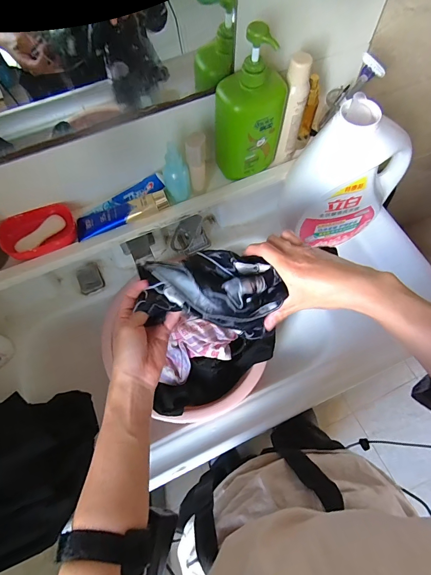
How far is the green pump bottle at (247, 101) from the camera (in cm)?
51.7
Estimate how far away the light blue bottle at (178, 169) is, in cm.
54.9
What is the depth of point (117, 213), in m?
0.55
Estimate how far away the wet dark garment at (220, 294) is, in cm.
41.8
